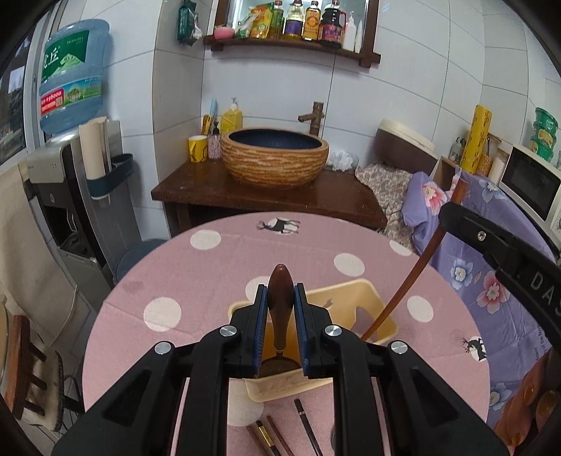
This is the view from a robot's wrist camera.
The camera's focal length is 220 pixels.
**Question:** Which is at less depth: the spot at pixel (291, 414) or the spot at pixel (219, 392)?
**Answer:** The spot at pixel (219, 392).

**Question:** In terms of distance from the camera, by what margin does the spot at pixel (187, 115) exceed the spot at pixel (123, 271)? Measure in cm.
**Answer:** Looks like 10.5 cm.

**Question:** Which has more distance from the camera: the spot at pixel (140, 269) or the spot at pixel (279, 139)?
**Answer:** The spot at pixel (279, 139), it's more distant.

**Question:** Distance, the spot at pixel (219, 392) to the spot at pixel (291, 414)? Measure in cm.
**Answer:** About 24.9 cm.

**Question:** Find out if the spot at pixel (287, 125) is farther than 70 cm from the camera
(Y/N)
**Answer:** Y

